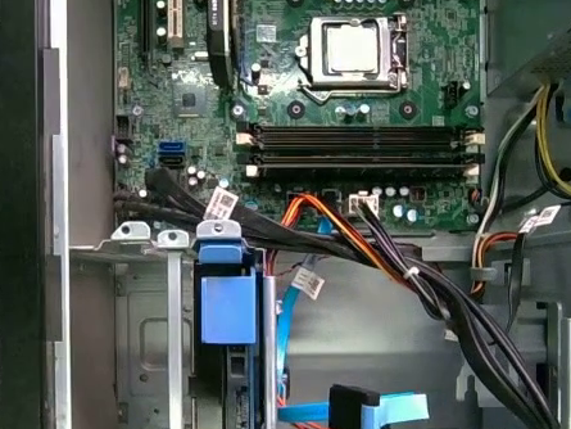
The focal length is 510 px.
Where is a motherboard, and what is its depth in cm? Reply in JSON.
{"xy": [272, 87], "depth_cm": 33.7}
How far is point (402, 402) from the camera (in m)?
0.155
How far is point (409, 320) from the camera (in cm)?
35.8
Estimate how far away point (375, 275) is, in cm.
35.8
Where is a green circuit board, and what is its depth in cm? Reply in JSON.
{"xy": [170, 98], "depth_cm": 33.5}
